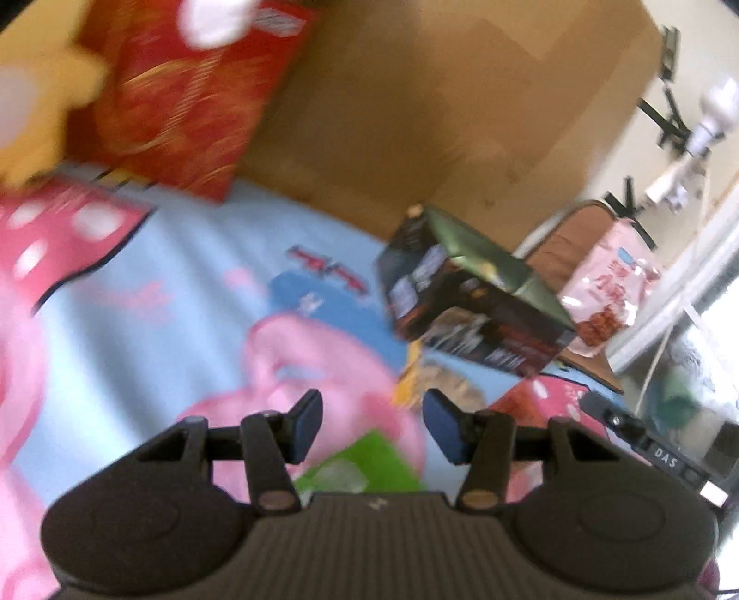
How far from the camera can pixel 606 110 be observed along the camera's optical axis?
324mm

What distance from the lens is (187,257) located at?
21.1 cm

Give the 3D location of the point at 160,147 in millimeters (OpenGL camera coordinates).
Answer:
(-186, 145, -224)

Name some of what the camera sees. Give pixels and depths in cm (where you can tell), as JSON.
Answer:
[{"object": "yellow packet", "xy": [409, 379], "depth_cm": 23.2}, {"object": "dark open snack box", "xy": [471, 295], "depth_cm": 26.2}, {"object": "red carton", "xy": [184, 97], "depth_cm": 19.9}, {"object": "headboard", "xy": [439, 105], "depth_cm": 33.5}, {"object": "green packet", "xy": [365, 466]}]

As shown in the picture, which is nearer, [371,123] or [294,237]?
[294,237]

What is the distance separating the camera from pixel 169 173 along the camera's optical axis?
0.803 feet

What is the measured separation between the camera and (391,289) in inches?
12.19

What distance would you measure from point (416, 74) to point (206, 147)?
9.19 inches

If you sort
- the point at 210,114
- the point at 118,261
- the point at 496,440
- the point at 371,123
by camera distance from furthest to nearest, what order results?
1. the point at 371,123
2. the point at 210,114
3. the point at 118,261
4. the point at 496,440

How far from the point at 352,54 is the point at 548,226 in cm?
37.3

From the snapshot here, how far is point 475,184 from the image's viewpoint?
415mm

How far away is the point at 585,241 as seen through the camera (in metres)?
0.479

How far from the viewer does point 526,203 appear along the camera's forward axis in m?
0.438

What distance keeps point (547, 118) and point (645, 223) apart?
335 mm

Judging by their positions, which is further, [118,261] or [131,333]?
[118,261]

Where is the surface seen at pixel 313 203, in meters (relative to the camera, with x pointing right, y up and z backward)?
(-0.080, 0.139, -0.402)

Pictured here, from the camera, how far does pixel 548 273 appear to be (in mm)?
521

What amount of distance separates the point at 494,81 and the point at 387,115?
0.438 feet
